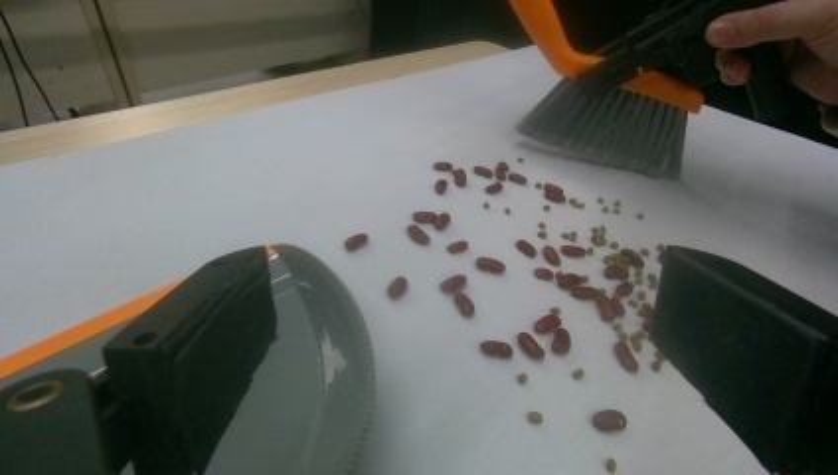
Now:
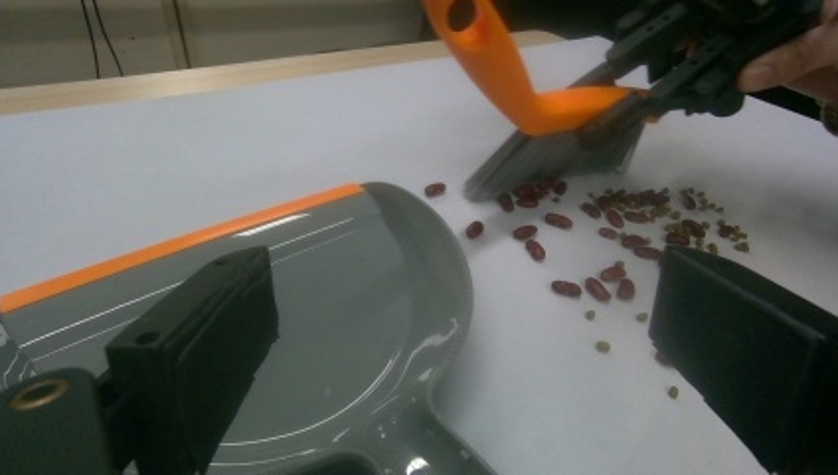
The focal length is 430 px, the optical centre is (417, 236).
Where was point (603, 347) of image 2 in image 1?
[535, 418]
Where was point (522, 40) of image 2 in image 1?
[461, 54]
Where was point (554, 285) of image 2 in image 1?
[483, 347]
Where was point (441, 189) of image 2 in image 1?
[363, 241]
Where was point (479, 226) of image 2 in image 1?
[402, 282]
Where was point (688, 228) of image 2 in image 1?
[627, 258]
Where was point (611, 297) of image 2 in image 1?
[545, 354]
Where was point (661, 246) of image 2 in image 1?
[599, 283]
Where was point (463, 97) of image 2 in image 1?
[394, 127]
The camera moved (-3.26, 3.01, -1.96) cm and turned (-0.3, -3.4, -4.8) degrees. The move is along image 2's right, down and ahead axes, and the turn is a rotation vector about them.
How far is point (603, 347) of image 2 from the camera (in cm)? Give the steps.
Same point in image 1: (535, 418)
Lens distortion: small
Corrected for the turn = (535, 418) rotated by (0.3, 3.4, 4.8) degrees = (547, 429)
Parallax in y = 429 − 347 = 82 px
Pixels from centre = 429 − 236 = 193 px
Depth = (focal length × move down − pixels from centre × move ahead) / parallax = (430 × 3.01 − 193 × (-1.96)) / 82 = (1294.3 − (-378.28)) / 82 = 1672.58 / 82 = 20.4 cm
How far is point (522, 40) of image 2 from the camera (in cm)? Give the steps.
Same point in image 1: (461, 54)
Lens distortion: small
Corrected for the turn = (461, 54) rotated by (0.3, 3.4, 4.8) degrees = (502, 55)
Parallax in x = 502 − 522 = -20 px
Pixels from centre = 502 − 417 = 85 px
Depth = (focal length × move right − pixels from centre × move ahead) / parallax = (430 × (-3.26) − 85 × (-1.96)) / (-20) = (-1401.8 − (-166.6)) / (-20) = -1235.2 / (-20) = 61.8 cm
